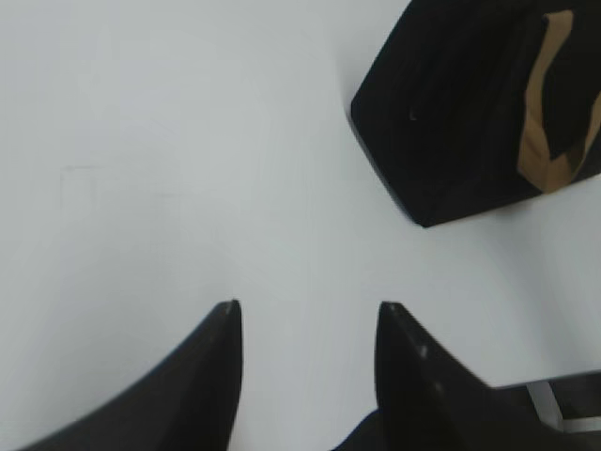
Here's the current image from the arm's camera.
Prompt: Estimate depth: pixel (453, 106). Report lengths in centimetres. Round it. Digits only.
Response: 32

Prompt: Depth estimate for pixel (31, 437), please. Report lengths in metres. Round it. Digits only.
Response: 0.28

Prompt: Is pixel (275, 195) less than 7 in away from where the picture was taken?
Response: no

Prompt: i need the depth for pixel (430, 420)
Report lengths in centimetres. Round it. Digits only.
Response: 8

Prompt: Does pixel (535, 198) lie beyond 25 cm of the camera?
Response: yes

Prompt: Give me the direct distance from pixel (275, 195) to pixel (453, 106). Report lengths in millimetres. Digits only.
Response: 165

